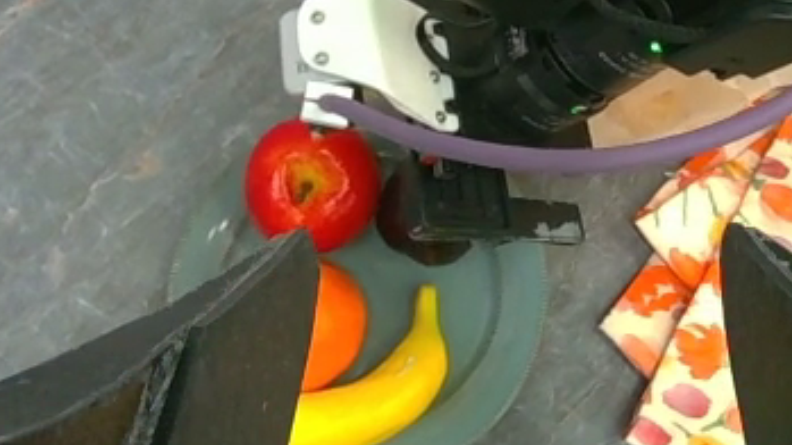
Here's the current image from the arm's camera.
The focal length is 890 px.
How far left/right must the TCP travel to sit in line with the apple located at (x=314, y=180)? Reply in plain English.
The side-to-side move that centers the gripper on the apple located at (x=314, y=180) is 11.5 cm left.
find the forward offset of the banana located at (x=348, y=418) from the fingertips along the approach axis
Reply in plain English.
Looking down the gripper's axis, the fingertips are behind the banana located at (x=348, y=418) by 10.3 cm.
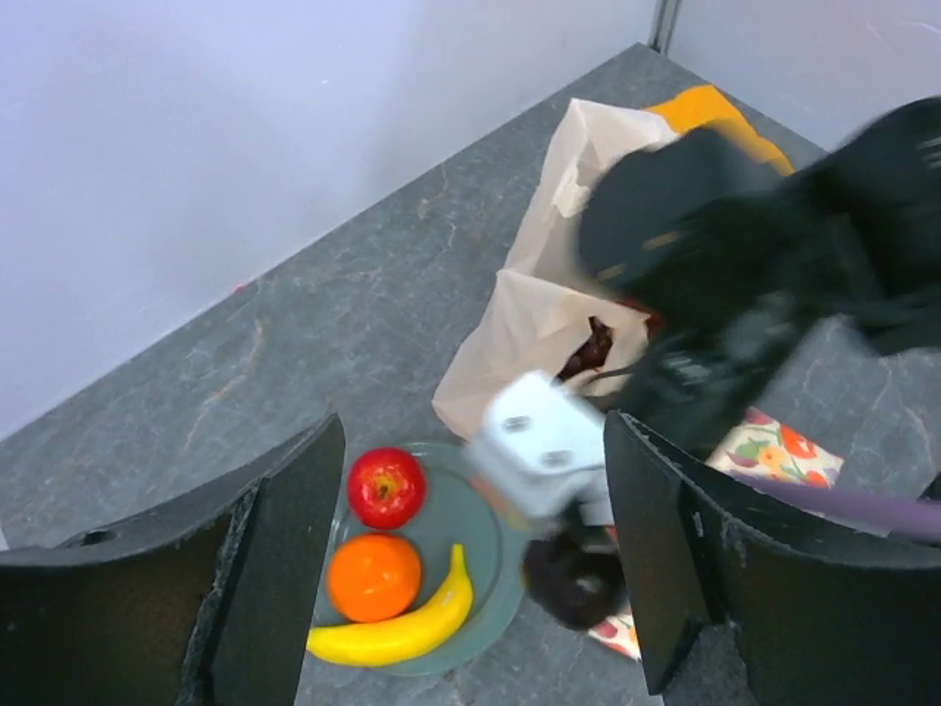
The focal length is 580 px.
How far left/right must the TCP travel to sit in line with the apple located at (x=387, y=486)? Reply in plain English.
The side-to-side move that centers the gripper on the apple located at (x=387, y=486) is 8.3 cm left.
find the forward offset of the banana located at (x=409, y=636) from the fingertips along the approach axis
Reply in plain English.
Looking down the gripper's axis, the fingertips are behind the banana located at (x=409, y=636) by 4.8 cm.
